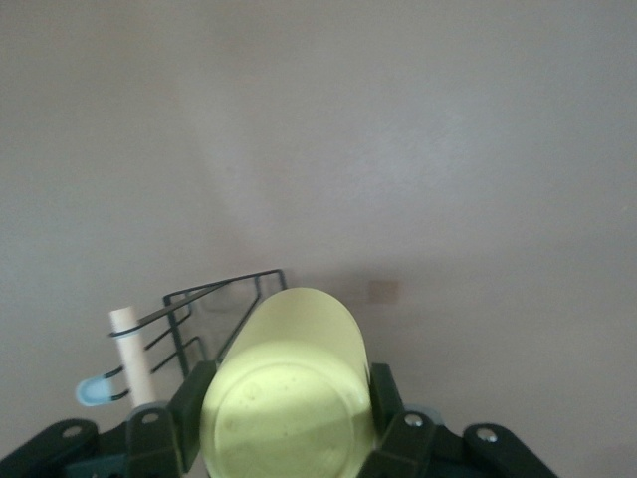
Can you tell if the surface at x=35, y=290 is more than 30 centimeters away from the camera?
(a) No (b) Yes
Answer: (b)
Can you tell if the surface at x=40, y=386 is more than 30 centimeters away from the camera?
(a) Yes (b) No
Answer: (a)
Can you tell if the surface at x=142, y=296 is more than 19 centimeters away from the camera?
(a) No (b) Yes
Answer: (b)
